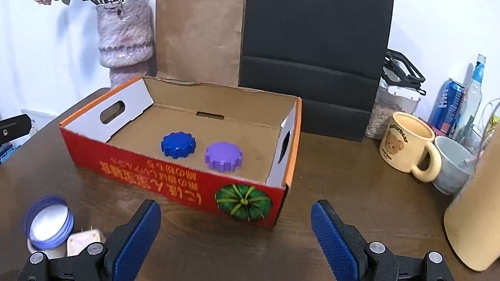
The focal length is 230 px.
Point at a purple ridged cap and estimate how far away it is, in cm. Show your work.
Location: (223, 157)
Edge pixels: (204, 157), (242, 157)
Size in the image = 242 - 204 = 38 px
True size ≈ 5.3 cm
Depth = focal length × true size / size in the image = 230 × 5.3 / 38 = 32.1 cm
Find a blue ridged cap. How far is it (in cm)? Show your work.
Location: (178, 144)
Edge pixels: (160, 147), (195, 143)
Size in the image = √((195 - 160)² + (147 - 143)²) = 35 px
True size ≈ 5.4 cm
Depth = focal length × true size / size in the image = 230 × 5.4 / 35 = 35.5 cm
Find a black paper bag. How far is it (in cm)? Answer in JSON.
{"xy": [318, 36], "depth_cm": 32.8}
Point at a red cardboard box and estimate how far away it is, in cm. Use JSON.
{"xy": [151, 166], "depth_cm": 22.9}
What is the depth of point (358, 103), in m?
0.36
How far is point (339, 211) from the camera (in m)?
0.26
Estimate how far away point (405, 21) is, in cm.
34.3
